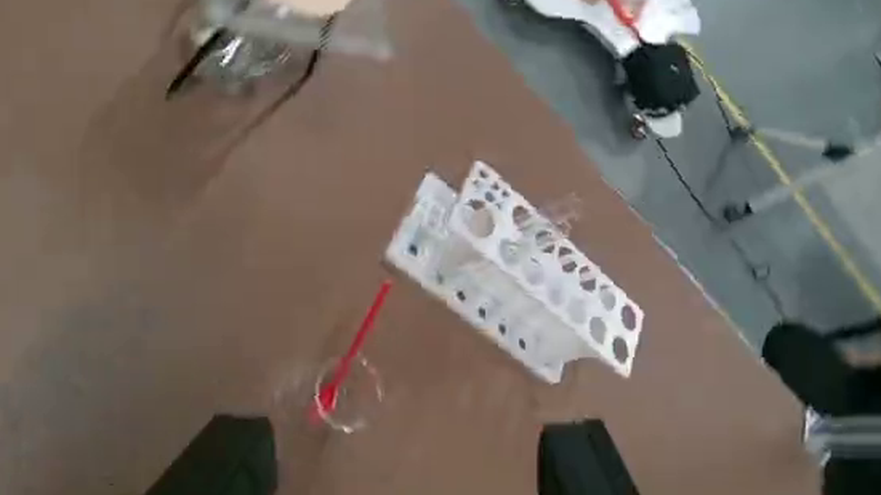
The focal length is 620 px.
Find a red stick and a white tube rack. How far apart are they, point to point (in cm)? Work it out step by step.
Red stick: at (327, 396), depth ~ 46.5 cm
White tube rack: at (481, 249), depth ~ 47.4 cm
Gap across the image ~ 16.0 cm
Depth gap = 47.4 - 46.5 = 0.9 cm
Distance = sqrt(gap across the image**2 + depth gap**2) = sqrt(16.0**2 + 0.9**2) = 16.0 cm
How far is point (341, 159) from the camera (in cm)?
53.3
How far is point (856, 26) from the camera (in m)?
4.432
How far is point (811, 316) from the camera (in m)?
2.711
